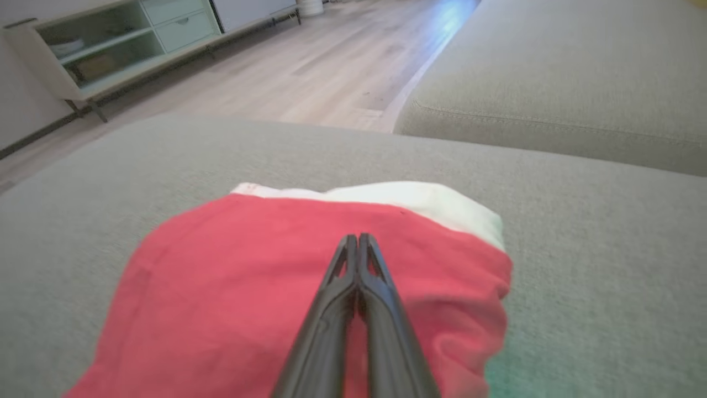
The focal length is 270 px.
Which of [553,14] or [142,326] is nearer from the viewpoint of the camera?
[142,326]

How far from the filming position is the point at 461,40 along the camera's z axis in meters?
0.533

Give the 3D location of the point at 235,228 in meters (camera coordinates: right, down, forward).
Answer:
(-0.055, 0.004, 0.125)

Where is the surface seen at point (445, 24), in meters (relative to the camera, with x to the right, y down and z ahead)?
(0.653, -1.404, 1.914)

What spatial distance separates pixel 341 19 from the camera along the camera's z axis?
246.1cm

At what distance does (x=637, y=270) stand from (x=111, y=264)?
323 millimetres

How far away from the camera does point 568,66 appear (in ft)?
1.203

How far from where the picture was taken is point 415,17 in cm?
214.3

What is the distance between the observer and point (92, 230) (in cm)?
21.8

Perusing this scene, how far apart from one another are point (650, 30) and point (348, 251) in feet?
2.367

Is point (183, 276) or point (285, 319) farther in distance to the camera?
point (183, 276)

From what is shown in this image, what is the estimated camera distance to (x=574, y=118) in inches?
12.70

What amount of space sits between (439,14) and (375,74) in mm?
1302

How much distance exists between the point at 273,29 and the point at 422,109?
2.779 metres

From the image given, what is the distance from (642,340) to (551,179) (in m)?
0.125

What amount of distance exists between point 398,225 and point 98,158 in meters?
0.413

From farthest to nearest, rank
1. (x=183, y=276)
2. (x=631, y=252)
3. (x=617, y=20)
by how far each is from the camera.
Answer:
(x=617, y=20) → (x=631, y=252) → (x=183, y=276)

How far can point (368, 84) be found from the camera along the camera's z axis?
1317mm

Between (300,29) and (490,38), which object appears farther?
(300,29)

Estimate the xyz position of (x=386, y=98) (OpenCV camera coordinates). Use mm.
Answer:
(144, -540, 1196)

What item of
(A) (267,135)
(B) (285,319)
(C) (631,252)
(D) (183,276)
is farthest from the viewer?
(A) (267,135)

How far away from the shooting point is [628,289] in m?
0.128

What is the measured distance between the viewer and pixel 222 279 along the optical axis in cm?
10.4
